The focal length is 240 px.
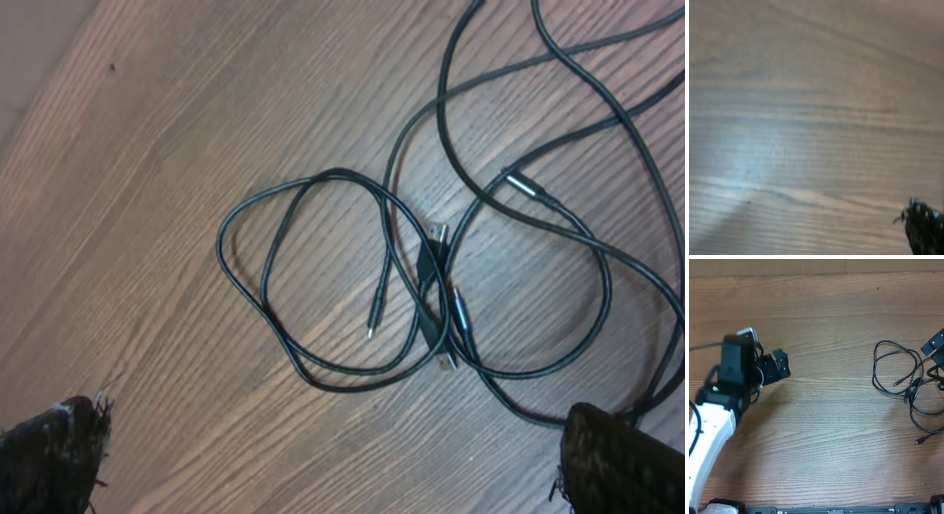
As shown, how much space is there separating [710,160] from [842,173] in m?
0.144

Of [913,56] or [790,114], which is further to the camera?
[913,56]

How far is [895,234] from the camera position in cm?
29.2

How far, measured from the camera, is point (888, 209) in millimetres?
295

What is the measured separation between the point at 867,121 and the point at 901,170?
0.078 meters

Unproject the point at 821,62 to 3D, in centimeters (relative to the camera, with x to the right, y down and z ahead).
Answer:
(0.6, -8.0, 29.8)

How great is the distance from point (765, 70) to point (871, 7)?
0.682ft

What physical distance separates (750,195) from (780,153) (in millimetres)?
51

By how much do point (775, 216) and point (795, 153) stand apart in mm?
67

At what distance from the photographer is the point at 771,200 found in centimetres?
23.1

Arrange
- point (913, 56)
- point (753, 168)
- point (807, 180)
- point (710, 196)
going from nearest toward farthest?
1. point (710, 196)
2. point (753, 168)
3. point (807, 180)
4. point (913, 56)

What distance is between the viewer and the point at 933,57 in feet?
1.326

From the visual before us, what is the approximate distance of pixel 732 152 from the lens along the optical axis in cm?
22.4

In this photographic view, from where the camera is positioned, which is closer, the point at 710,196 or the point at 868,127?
the point at 710,196

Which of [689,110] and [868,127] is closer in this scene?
[689,110]

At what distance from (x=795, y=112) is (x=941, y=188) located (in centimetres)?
23.5

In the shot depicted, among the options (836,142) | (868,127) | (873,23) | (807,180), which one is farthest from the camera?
(873,23)

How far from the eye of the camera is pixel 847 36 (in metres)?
0.328

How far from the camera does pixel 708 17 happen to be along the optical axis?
0.242 meters

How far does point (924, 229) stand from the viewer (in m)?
0.087

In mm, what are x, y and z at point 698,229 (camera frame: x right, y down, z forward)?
(-102, 88, 196)

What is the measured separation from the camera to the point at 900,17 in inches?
15.35

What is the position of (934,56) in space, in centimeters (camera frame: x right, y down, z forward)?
(19.2, -11.6, 40.7)
